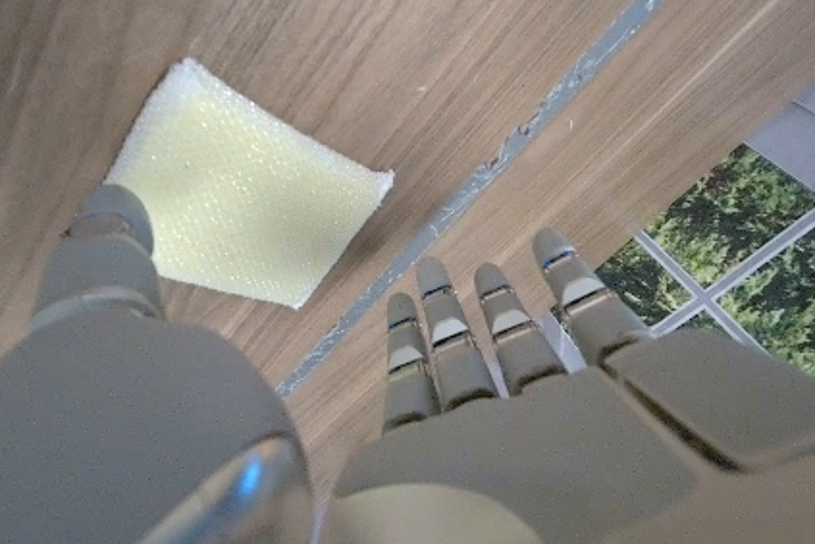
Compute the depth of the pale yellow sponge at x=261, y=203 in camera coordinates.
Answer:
7.2 inches
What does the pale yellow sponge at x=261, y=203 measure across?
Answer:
4.1 inches
